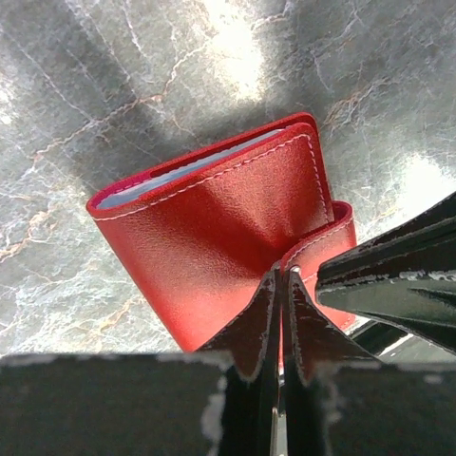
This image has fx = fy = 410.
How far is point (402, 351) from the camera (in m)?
0.25
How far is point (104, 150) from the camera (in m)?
0.12
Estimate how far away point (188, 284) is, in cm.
14.4
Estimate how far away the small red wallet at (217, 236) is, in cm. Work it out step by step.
Actual span ~ 7.4 cm
Edges: (131, 277), (327, 186)
Span in pixels = sqrt((327 - 131)**2 + (277 - 186)**2) = 216 px
Distance from the camera = focal length * actual span / span in pixels = 410 * 7.4 / 216 = 14.0 cm
